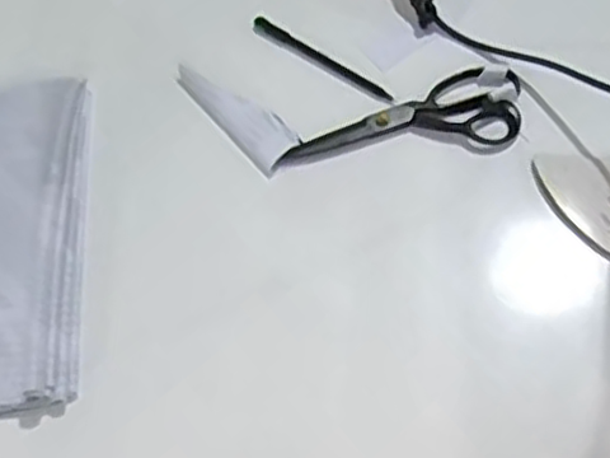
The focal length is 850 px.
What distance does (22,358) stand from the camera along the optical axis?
2.071ft

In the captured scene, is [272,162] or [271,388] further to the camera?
[272,162]

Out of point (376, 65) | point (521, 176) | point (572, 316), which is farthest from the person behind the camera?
point (376, 65)

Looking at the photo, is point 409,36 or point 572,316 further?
point 409,36

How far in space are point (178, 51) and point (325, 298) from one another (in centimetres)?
28.9

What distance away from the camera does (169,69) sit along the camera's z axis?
794 mm

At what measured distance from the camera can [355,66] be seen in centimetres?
77.6

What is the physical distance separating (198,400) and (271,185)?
0.608 ft

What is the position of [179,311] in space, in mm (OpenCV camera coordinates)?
(-100, 66, 683)

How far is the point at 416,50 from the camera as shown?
0.78 meters

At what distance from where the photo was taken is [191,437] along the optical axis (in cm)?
64.0

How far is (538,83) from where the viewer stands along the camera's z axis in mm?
737

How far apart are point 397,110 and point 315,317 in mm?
197

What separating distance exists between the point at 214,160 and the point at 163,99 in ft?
0.29

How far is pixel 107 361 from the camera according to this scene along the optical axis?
662 mm

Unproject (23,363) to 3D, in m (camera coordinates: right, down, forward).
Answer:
(-0.204, 0.098, 0.627)

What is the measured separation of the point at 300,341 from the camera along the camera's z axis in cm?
66.3

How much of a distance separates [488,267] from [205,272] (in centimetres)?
22.8

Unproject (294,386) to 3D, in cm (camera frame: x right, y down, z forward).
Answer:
(-0.8, 12.0, 64.9)

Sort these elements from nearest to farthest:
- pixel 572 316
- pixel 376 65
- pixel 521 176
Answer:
pixel 572 316 < pixel 521 176 < pixel 376 65

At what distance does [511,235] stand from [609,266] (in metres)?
0.08

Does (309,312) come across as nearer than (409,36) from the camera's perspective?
Yes

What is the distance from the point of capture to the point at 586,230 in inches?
25.76
